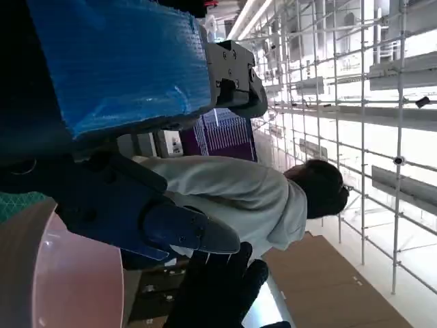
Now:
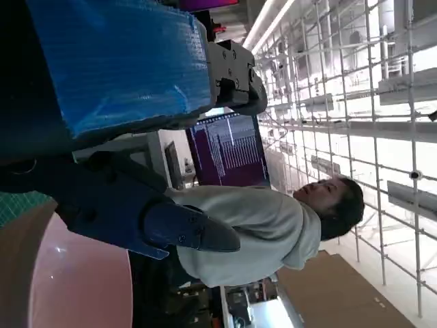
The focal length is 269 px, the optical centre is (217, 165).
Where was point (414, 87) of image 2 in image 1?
[404, 73]
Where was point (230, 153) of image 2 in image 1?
[219, 134]
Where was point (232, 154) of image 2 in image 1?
[221, 135]
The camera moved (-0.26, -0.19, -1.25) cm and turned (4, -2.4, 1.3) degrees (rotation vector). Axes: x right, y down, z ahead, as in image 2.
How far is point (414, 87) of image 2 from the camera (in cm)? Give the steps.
Match in image 1: (404, 73)
Lens distortion: small
Corrected for the turn = (404, 73) rotated by (-4, 2.4, -1.3) degrees = (415, 87)
Disparity in x = 415 − 414 = 1 px, too small to triangulate
Depth by eye ≈ 259.7 cm
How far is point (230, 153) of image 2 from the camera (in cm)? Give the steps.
Match in image 1: (219, 134)
Lens distortion: small
Corrected for the turn = (219, 134) rotated by (-4, 2.4, -1.3) degrees = (230, 153)
Disparity in x = 230 − 230 = 0 px, too small to triangulate
Depth by eye ≈ 131.5 cm
